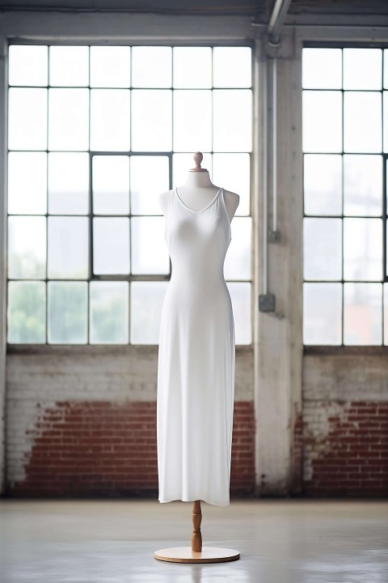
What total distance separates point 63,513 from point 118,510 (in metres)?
0.40

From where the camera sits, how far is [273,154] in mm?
7895

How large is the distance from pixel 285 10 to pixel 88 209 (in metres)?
2.12

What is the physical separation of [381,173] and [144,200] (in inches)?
74.3

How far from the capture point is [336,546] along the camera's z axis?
5.45 metres

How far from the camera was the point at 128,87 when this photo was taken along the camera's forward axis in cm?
797

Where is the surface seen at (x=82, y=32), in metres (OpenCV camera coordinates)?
(-0.87, -2.01, 7.89)

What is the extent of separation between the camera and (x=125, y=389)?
25.7 feet

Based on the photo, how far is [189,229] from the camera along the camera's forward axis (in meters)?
4.88

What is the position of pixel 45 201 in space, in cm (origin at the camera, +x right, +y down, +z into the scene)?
(-116, -71, 795)

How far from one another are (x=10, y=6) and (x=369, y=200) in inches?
126

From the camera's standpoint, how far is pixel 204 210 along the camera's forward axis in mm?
4914

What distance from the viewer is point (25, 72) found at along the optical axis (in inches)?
314

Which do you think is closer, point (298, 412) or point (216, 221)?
point (216, 221)

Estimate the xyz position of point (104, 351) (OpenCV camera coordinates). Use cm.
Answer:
(-69, 46, 786)

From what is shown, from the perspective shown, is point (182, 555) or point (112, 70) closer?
point (182, 555)

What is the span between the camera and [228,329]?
190 inches

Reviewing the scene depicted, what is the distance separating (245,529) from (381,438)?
211 cm

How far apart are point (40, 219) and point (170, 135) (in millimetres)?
1219

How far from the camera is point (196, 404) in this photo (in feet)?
15.6
